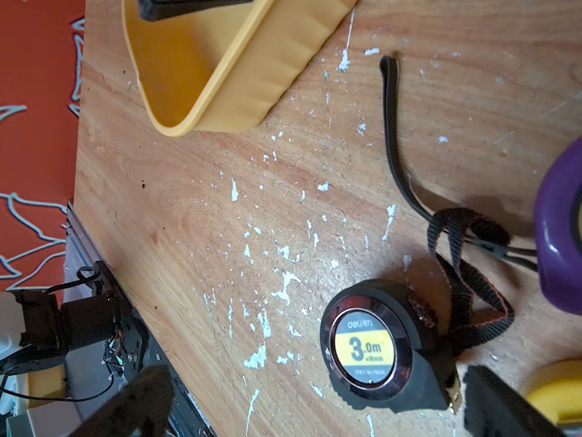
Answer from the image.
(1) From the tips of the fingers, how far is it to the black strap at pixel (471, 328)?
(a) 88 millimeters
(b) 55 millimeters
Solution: a
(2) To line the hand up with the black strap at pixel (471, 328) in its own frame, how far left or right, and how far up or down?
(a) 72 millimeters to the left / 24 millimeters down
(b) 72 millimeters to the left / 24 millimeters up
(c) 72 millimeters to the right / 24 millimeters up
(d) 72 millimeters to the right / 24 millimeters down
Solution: d
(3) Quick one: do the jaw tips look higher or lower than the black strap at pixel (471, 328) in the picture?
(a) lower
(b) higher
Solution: a
